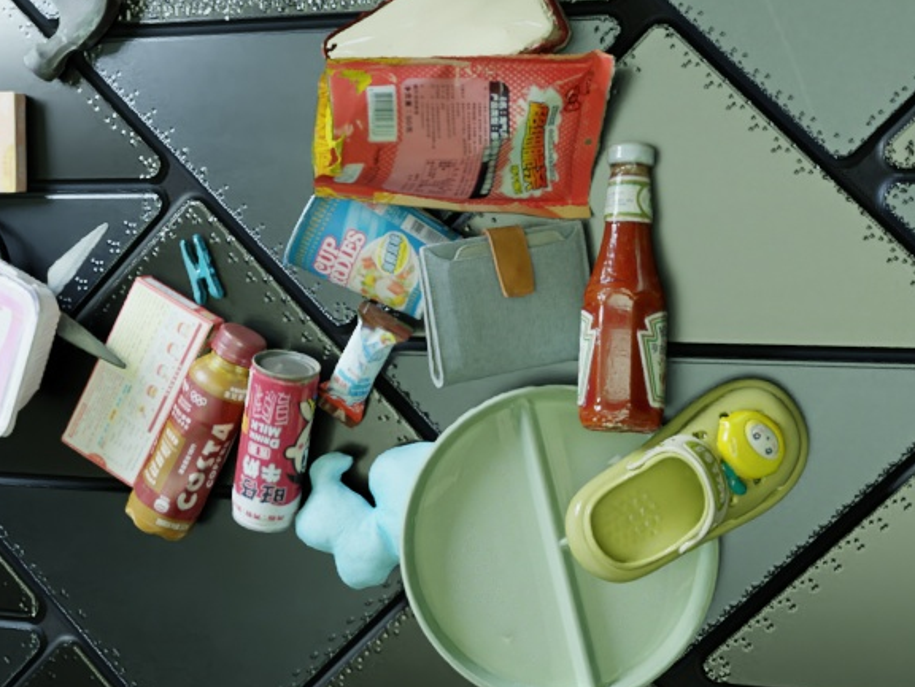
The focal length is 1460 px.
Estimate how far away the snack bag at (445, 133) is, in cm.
103.2
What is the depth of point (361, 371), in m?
1.106
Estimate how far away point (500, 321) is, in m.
1.028
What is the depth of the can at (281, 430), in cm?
113.0
